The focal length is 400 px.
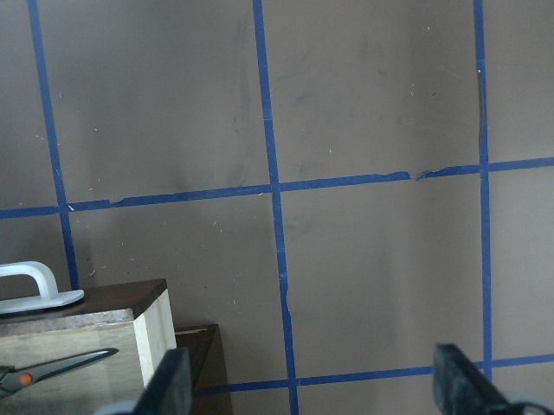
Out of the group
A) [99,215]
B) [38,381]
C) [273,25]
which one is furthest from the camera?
[99,215]

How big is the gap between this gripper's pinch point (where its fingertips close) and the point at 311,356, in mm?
348

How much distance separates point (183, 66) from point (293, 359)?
0.363 meters

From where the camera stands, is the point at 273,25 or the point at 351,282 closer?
the point at 273,25

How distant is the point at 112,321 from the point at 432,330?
361 millimetres

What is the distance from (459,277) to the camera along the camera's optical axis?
0.473 metres

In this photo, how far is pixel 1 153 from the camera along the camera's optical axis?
17.79 inches

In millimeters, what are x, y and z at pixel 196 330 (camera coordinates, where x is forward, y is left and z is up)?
(470, 95, -143)

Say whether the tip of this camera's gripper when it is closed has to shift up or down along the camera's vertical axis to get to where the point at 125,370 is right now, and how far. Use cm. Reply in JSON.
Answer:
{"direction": "down", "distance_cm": 8.4}

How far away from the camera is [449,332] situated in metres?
0.482

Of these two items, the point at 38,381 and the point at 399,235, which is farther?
the point at 399,235

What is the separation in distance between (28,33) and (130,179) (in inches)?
7.46

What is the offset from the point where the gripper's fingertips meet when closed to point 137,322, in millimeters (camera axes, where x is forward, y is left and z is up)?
(172, 129, -36)

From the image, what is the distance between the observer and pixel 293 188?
0.458 metres

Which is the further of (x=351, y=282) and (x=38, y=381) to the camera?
(x=351, y=282)

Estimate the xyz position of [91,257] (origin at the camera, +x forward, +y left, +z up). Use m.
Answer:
(0.469, 0.218, -0.056)

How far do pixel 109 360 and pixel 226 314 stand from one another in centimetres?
15.4

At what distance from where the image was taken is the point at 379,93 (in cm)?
44.4

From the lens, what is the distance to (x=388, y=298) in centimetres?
47.6

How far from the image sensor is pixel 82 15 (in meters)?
0.431

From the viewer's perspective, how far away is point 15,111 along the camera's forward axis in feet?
1.462

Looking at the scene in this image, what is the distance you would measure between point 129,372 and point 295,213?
23.2 centimetres

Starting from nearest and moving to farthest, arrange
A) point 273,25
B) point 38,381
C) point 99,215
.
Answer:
point 38,381 → point 273,25 → point 99,215

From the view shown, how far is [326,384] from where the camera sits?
0.491 m

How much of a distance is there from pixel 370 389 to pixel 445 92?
361mm

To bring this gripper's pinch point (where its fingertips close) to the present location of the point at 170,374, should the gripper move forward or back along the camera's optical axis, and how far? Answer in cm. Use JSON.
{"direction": "back", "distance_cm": 3.5}

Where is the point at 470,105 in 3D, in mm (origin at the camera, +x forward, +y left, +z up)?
(446, -214, 116)
